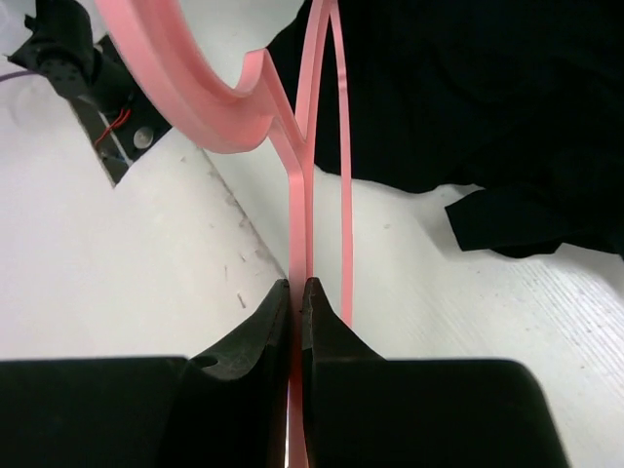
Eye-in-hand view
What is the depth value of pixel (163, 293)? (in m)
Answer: Approximately 0.453 meters.
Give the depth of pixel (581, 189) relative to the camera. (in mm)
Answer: Roughly 278 millimeters.
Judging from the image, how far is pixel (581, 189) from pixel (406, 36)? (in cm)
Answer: Roughly 20.5 centimeters.
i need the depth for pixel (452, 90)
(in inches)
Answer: Maybe 13.2 inches.
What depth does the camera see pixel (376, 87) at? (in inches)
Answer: Close to 14.6 inches.
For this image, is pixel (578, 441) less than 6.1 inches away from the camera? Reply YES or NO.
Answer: NO.
